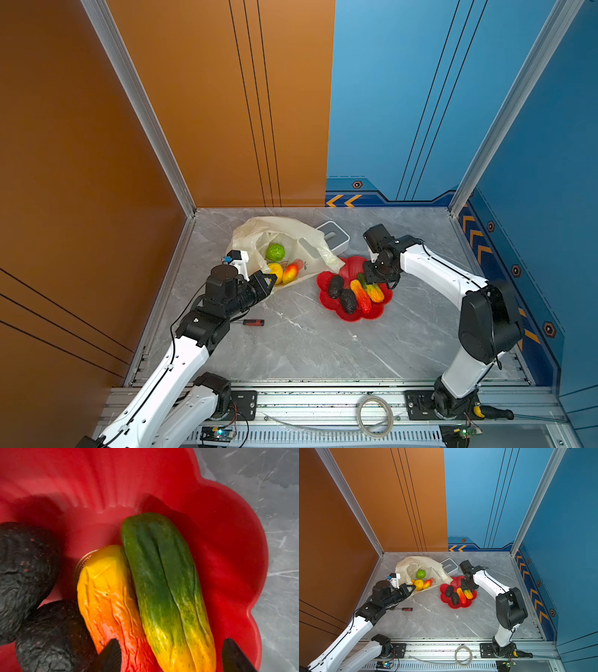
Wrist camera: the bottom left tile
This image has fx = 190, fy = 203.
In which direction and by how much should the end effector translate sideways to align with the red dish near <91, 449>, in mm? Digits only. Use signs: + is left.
53

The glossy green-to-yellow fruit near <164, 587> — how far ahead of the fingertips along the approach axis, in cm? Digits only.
3.6

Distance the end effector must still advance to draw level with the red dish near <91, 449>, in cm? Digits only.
7.7

